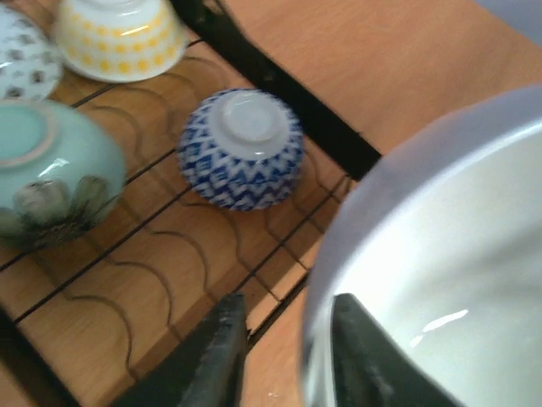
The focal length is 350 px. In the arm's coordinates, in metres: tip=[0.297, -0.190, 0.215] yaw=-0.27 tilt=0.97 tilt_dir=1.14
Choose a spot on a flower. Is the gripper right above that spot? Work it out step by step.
Flower: pixel (49, 217)
Going straight down, the gripper lands at: (287, 312)
Offset right in the picture ≈ -0.134 m
Offset up in the picture ≈ 0.078 m
Picture right, in the arm's axes = (cos(yaw), sin(yaw)) = (cos(-0.27), sin(-0.27)) = (0.964, -0.267)
Picture up, in the arm's axes = (-sin(yaw), cos(yaw)) = (0.267, 0.964)
Move = offset right × picture right + offset up × picture up = -0.134 × (0.964, -0.267) + 0.078 × (0.267, 0.964) = (-0.108, 0.111) m
New position = tip + move = (0.297, -0.190) + (-0.108, 0.111) = (0.189, -0.079) m
Distance to move = √((-0.108)² + 0.111²) = 0.155 m
Lined up (within 0.02 m)? 0.155 ≥ 0.02, so no
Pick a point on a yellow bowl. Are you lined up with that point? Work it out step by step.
Yellow bowl: pixel (119, 32)
Going straight down, the gripper lands at: (287, 312)
Offset right in the picture ≈ -0.124 m
Offset up in the picture ≈ 0.248 m
Picture right, in the arm's axes = (cos(yaw), sin(yaw)) = (cos(-0.27), sin(-0.27)) = (0.964, -0.267)
Picture up, in the arm's axes = (-sin(yaw), cos(yaw)) = (0.267, 0.964)
Move = offset right × picture right + offset up × picture up = -0.124 × (0.964, -0.267) + 0.248 × (0.267, 0.964) = (-0.053, 0.272) m
New position = tip + move = (0.297, -0.190) + (-0.053, 0.272) = (0.244, 0.082) m
Distance to move = √((-0.053)² + 0.272²) = 0.277 m
Lined up (within 0.02 m)? 0.277 ≥ 0.02, so no
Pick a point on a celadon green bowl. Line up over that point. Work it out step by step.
Celadon green bowl: pixel (63, 171)
Going straight down, the gripper lands at: (287, 312)
Offset right in the picture ≈ -0.127 m
Offset up in the picture ≈ 0.105 m
Picture right, in the arm's axes = (cos(yaw), sin(yaw)) = (cos(-0.27), sin(-0.27)) = (0.964, -0.267)
Picture up, in the arm's axes = (-sin(yaw), cos(yaw)) = (0.267, 0.964)
Move = offset right × picture right + offset up × picture up = -0.127 × (0.964, -0.267) + 0.105 × (0.267, 0.964) = (-0.094, 0.135) m
New position = tip + move = (0.297, -0.190) + (-0.094, 0.135) = (0.203, -0.055) m
Distance to move = √((-0.094)² + 0.135²) = 0.165 m
Lined up to begin with (within 0.02 m)? 0.165 ≥ 0.02, so no
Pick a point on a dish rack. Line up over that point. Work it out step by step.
Dish rack: pixel (189, 278)
Going straight down, the gripper lands at: (287, 312)
Offset right in the picture ≈ -0.039 m
Offset up in the picture ≈ 0.057 m
Picture right, in the arm's axes = (cos(yaw), sin(yaw)) = (cos(-0.27), sin(-0.27)) = (0.964, -0.267)
Picture up, in the arm's axes = (-sin(yaw), cos(yaw)) = (0.267, 0.964)
Move = offset right × picture right + offset up × picture up = -0.039 × (0.964, -0.267) + 0.057 × (0.267, 0.964) = (-0.022, 0.065) m
New position = tip + move = (0.297, -0.190) + (-0.022, 0.065) = (0.275, -0.125) m
Distance to move = √((-0.022)² + 0.065²) = 0.069 m
Lined up to begin with (within 0.02 m)? 0.069 ≥ 0.02, so no
